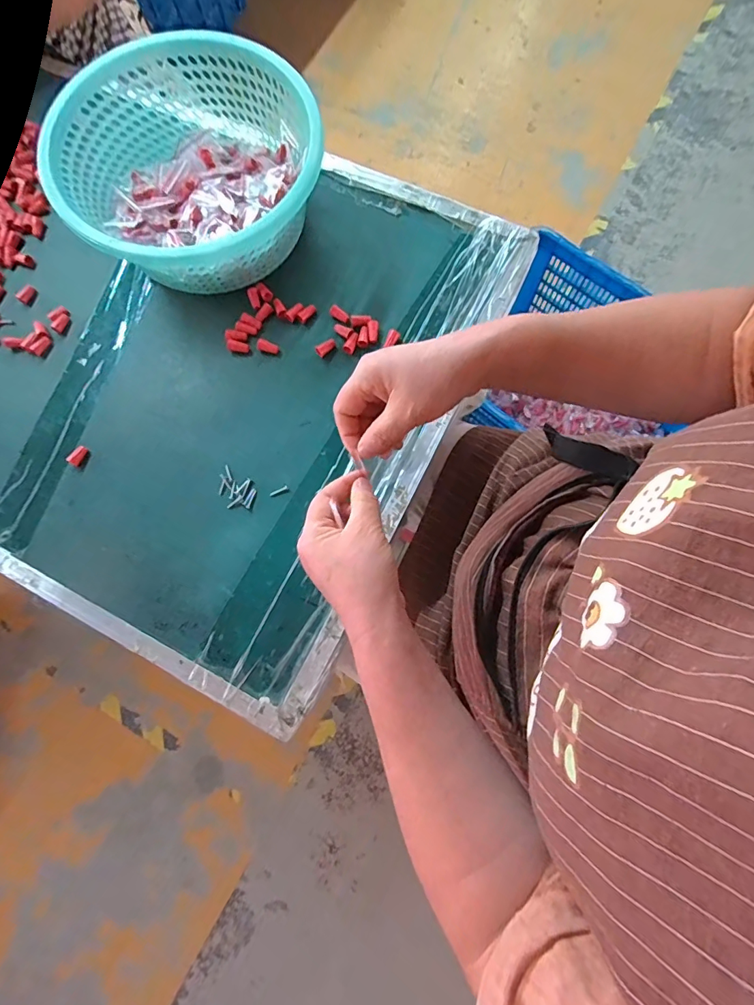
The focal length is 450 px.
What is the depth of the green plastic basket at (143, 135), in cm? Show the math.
Opposite edges: (36, 158), (323, 158)
Physical span ≈ 31.1 cm
Span in the image = 323 - 36 = 287 px
Depth = focal length · physical span / span in the image = 450 · 31.1 / 287 = 48.8 cm
